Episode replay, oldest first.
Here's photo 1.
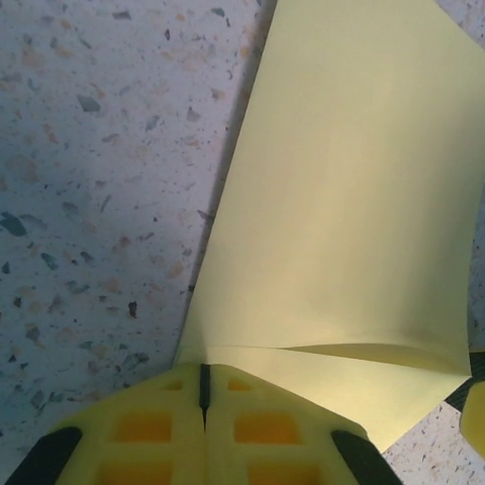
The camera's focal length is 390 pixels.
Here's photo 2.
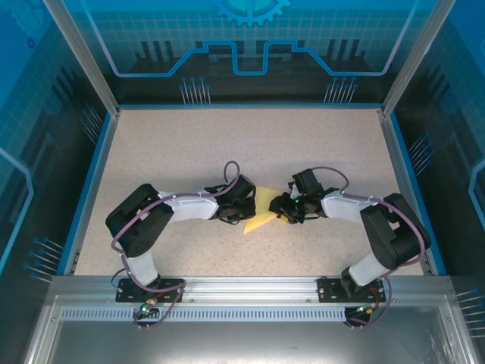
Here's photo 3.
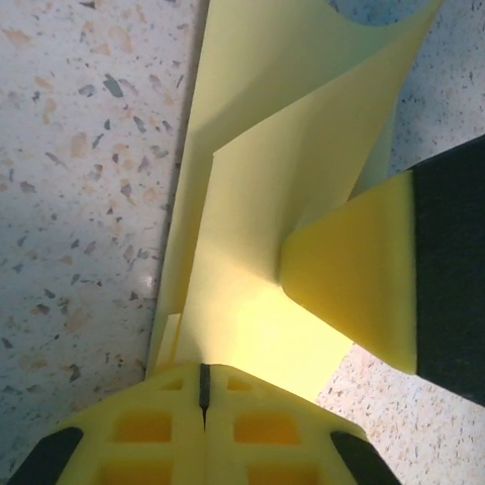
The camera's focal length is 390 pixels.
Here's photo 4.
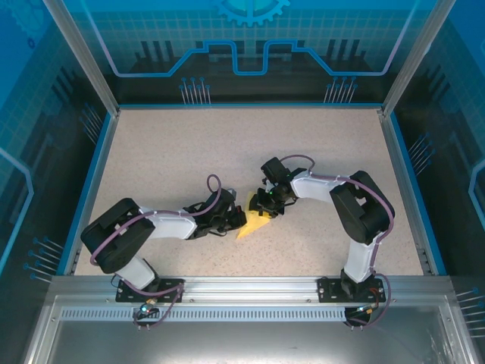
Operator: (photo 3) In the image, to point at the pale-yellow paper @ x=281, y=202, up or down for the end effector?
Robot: up
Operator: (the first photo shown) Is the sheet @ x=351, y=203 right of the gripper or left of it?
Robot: right
